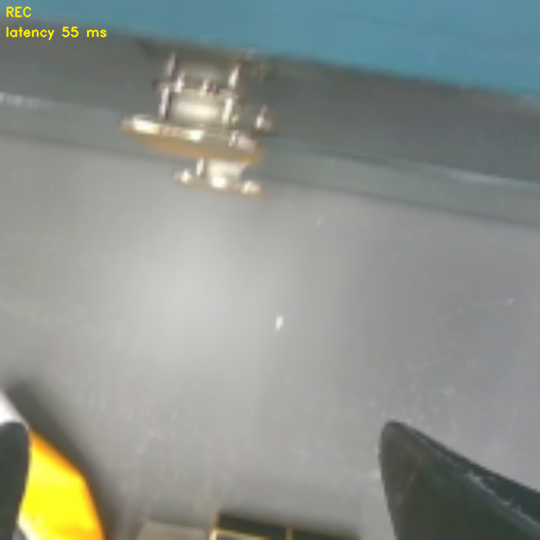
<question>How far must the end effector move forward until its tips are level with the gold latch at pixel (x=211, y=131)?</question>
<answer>Approximately 6.2 cm.</answer>
